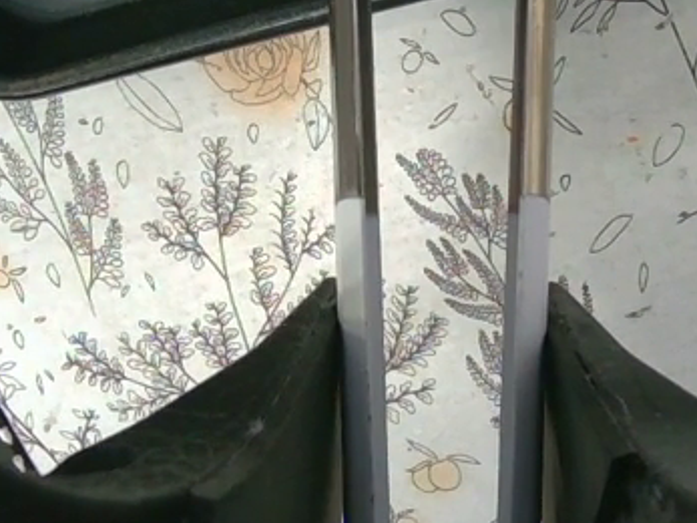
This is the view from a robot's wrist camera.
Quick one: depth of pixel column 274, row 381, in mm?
99 mm
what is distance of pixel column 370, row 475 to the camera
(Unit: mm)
122 mm
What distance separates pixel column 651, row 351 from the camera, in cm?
20.9 cm
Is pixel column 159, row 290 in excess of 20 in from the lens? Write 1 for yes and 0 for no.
0
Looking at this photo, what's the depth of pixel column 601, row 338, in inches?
4.3 in
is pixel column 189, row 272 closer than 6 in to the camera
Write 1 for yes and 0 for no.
0
